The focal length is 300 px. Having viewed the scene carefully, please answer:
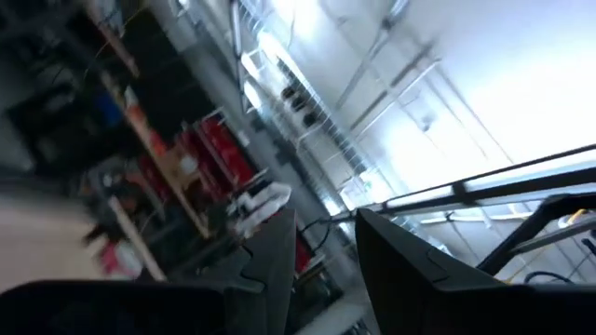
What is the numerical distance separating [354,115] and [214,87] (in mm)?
2419

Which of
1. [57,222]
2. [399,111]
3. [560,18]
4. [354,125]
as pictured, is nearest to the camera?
[57,222]

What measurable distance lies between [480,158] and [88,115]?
3.274 meters

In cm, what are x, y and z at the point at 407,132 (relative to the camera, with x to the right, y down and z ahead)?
(102.3, -35.8, 286.4)

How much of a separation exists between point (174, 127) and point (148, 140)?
1320mm

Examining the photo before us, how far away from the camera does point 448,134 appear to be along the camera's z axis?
8.088ft

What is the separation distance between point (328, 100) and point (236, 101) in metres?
1.801

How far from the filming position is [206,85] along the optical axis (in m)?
4.650

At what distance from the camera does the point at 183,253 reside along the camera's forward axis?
3175 millimetres

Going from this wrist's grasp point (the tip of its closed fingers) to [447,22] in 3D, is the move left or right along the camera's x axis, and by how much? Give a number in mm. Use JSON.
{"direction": "right", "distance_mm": 912}

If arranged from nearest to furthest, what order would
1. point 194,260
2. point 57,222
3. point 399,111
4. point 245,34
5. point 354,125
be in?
point 57,222, point 399,111, point 194,260, point 354,125, point 245,34

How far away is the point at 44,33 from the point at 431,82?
3.746 m

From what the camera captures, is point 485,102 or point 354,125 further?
point 354,125

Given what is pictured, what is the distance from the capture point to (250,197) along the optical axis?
2872mm

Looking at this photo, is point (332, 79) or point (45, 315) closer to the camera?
point (45, 315)

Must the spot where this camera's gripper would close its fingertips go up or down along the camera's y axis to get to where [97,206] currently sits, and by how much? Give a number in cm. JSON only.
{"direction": "down", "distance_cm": 6.7}

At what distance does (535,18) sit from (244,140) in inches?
154.68

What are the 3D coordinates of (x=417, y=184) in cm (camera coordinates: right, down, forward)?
(127.4, 15.7, 325.5)

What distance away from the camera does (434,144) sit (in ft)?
8.802

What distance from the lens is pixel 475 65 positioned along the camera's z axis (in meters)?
1.911

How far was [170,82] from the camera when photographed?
4234 mm

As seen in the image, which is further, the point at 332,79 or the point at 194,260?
the point at 332,79

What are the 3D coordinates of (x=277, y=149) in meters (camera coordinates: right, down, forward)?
(-0.385, -0.351, 5.095)

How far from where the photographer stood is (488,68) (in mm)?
1855

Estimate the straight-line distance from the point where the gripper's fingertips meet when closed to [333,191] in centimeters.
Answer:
501.4

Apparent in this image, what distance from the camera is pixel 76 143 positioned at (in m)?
2.454

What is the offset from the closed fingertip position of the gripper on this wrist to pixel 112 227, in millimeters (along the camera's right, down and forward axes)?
(-460, 119, 608)
